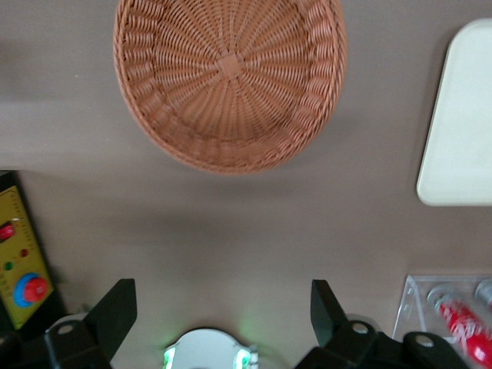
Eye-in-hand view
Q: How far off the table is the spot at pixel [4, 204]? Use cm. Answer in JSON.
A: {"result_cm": 4.9}
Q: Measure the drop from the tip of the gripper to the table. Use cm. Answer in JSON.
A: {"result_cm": 33.2}
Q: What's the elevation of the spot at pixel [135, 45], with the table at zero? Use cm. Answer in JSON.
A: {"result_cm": 3.7}
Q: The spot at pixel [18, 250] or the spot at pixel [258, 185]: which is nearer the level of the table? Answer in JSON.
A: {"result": "spot at pixel [258, 185]"}
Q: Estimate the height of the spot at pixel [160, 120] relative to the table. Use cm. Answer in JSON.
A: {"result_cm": 3.1}
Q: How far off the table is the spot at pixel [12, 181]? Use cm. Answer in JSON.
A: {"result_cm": 1.6}
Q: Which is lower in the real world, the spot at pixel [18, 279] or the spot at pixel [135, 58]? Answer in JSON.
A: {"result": "spot at pixel [135, 58]"}
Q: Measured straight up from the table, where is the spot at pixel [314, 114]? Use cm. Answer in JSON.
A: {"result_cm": 4.6}
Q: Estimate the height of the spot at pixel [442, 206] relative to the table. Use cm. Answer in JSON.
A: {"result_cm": 0.0}
